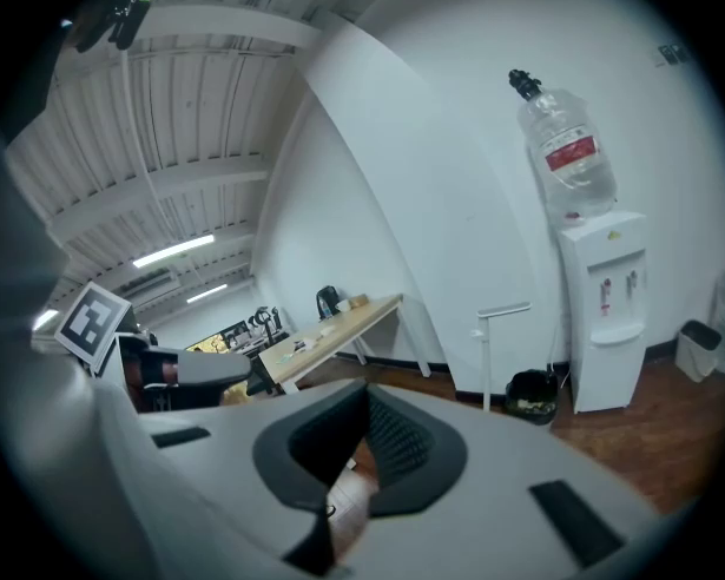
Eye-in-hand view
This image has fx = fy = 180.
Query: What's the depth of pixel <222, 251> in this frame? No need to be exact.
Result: Estimated at 369 centimetres.
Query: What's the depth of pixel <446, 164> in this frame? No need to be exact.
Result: Estimated at 58 centimetres.
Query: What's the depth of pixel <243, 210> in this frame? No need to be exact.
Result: Estimated at 279 centimetres.
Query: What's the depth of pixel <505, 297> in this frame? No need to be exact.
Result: Estimated at 62 centimetres.
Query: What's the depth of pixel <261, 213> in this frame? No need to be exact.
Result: Estimated at 259 centimetres.
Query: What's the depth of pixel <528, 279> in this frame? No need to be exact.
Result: Estimated at 53 centimetres.
